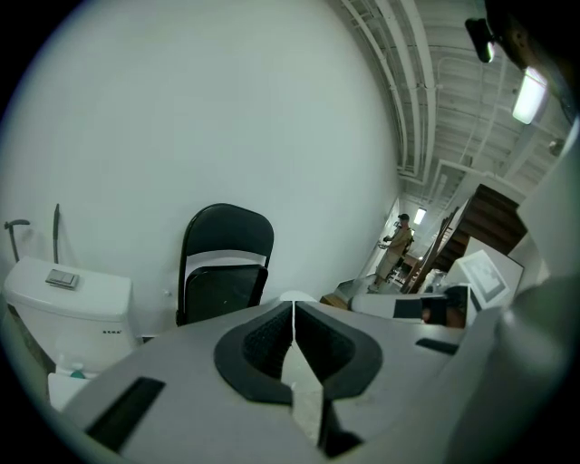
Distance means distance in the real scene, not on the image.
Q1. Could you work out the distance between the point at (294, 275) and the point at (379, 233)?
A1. 2261mm

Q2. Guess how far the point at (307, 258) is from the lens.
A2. 1124mm

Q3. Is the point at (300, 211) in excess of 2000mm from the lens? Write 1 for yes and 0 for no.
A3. 0

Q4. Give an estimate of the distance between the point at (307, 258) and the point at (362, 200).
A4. 882mm

